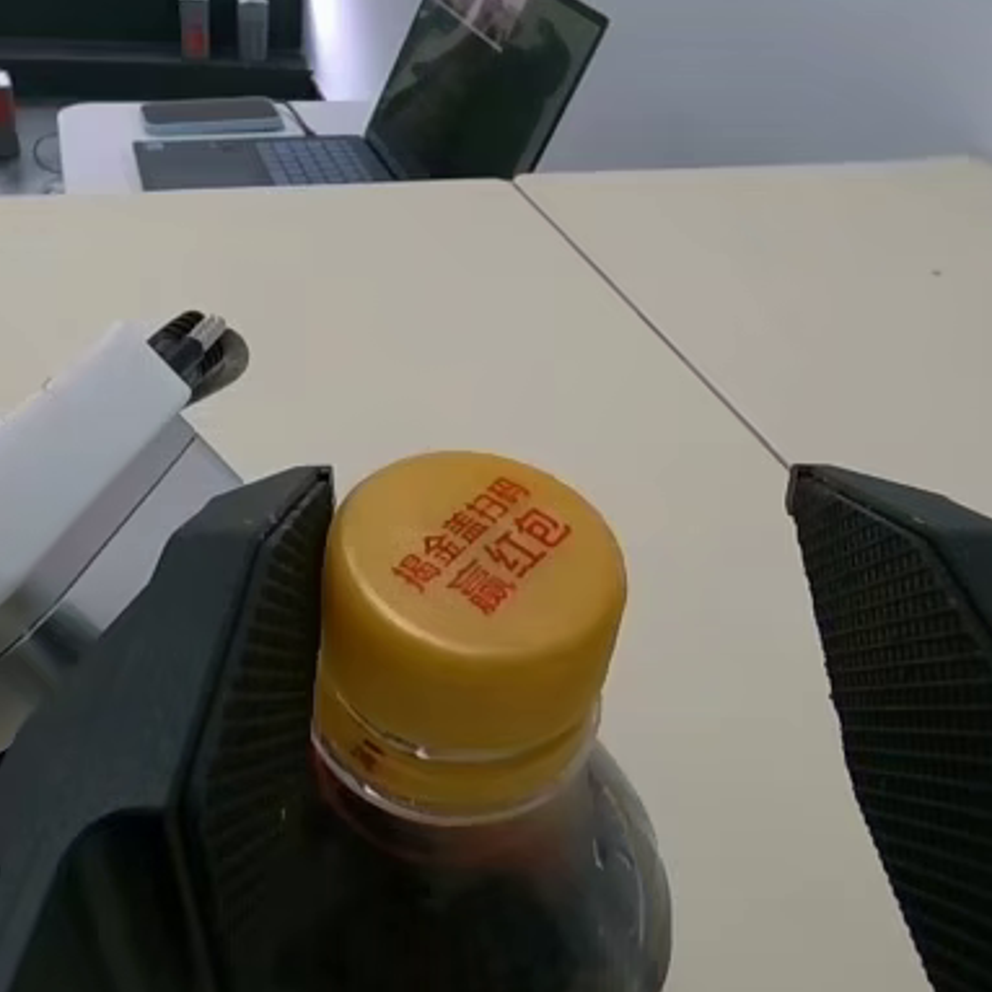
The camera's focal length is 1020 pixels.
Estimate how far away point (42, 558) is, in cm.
11.0
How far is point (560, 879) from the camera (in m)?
0.102
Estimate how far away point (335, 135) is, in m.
1.008
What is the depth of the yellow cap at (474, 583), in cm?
9.4
